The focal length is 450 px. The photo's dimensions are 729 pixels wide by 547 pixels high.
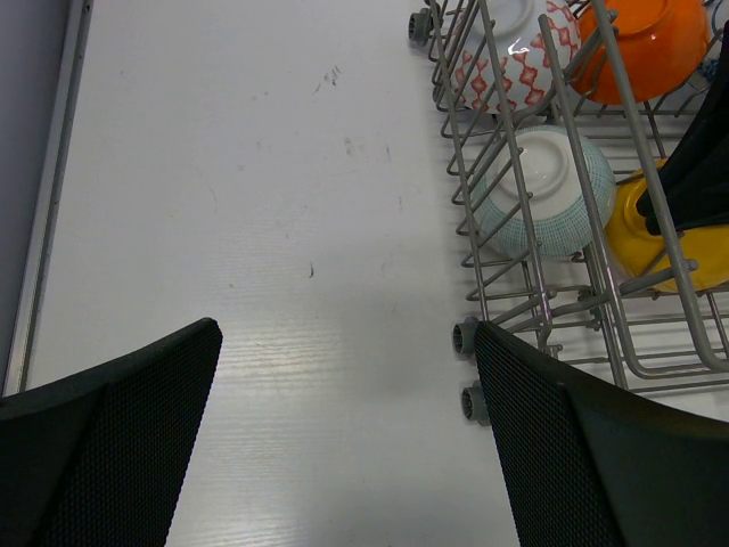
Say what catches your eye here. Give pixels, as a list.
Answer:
- red-and-white diamond bowl (507, 58)

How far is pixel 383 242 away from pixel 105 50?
0.344 m

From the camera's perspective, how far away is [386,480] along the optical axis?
1.145 feet

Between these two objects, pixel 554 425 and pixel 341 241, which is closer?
pixel 554 425

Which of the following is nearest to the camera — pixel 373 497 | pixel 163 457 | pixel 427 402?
pixel 163 457

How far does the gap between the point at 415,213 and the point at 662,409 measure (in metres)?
0.355

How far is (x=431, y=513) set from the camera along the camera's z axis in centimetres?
34.5

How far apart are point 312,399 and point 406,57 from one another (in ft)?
1.203

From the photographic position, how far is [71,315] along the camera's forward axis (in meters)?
0.365

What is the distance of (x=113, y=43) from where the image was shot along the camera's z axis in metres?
0.450

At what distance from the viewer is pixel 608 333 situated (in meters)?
0.380

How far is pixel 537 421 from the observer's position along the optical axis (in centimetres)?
9.8

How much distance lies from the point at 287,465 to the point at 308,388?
6.1cm

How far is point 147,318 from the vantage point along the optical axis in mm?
370

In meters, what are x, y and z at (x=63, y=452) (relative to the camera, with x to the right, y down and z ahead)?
(-0.050, 0.029, 0.074)

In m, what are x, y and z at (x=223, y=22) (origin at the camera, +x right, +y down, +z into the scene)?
(-0.148, -0.271, 0.471)

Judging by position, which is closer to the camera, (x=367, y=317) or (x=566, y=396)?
(x=566, y=396)

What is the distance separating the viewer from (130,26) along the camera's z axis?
0.459m
